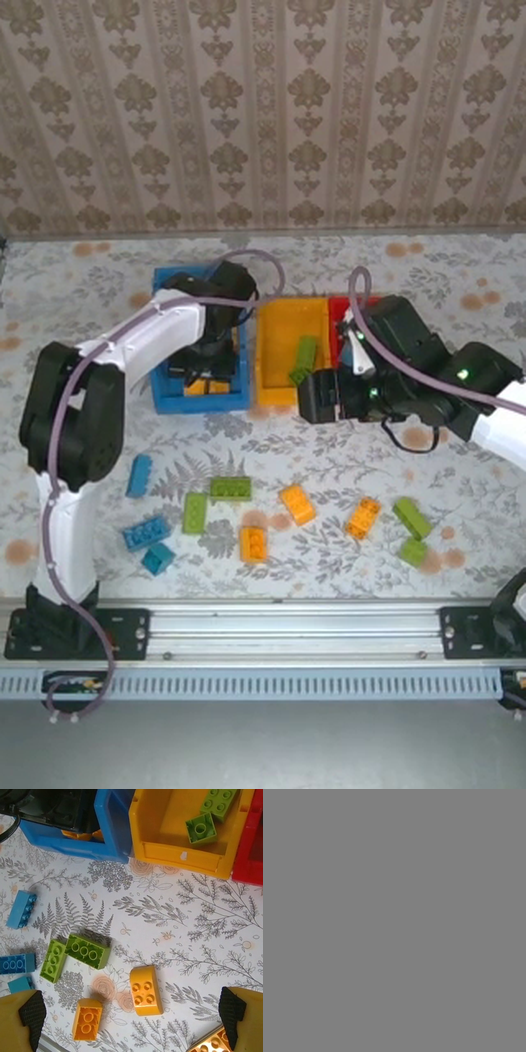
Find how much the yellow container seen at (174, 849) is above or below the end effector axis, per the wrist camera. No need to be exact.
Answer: Up by 3 cm.
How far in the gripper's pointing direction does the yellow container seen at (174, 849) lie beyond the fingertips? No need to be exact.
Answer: 20 cm.
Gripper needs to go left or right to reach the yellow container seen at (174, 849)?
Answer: Right.
